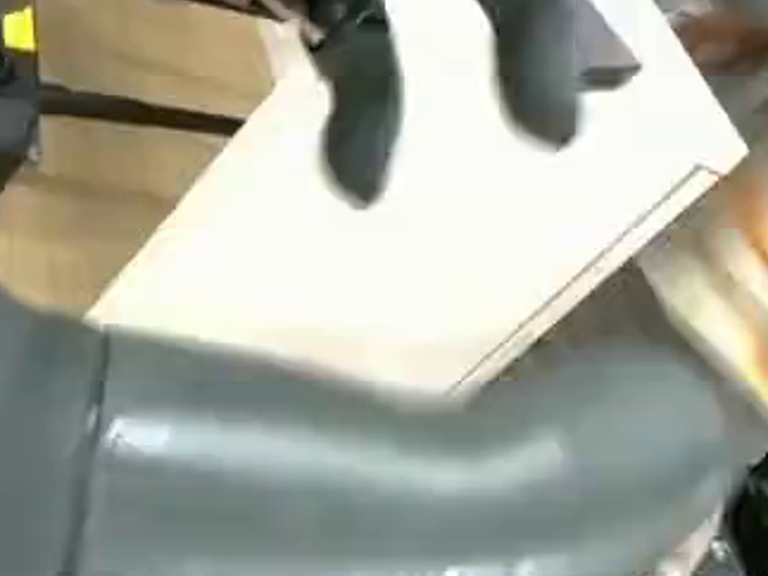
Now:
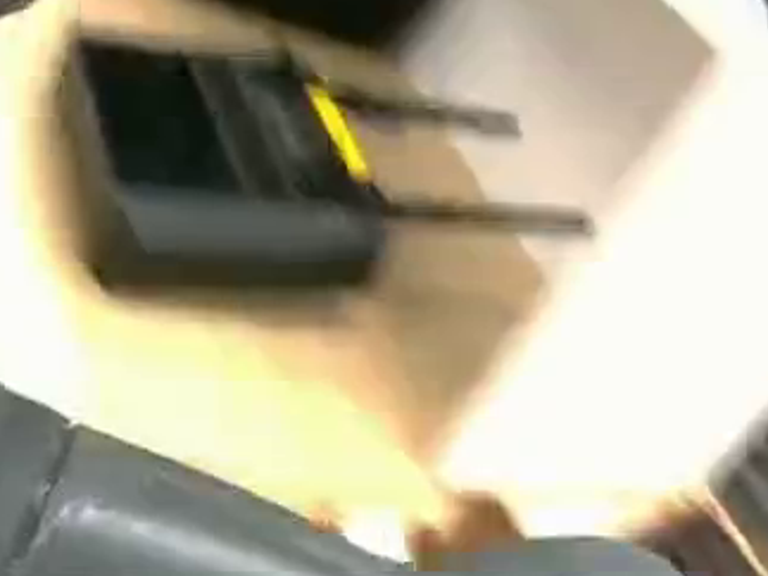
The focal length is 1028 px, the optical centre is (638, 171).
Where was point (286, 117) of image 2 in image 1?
out of view
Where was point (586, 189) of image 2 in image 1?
hidden
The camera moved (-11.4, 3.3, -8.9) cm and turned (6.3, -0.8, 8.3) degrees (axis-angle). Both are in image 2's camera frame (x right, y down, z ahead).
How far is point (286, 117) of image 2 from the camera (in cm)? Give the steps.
Match in image 1: out of view, so can't triangulate
Depth ~ 56.8 cm
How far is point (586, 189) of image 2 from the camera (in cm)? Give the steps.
Match in image 1: hidden, so can't triangulate
Depth ~ 70.1 cm
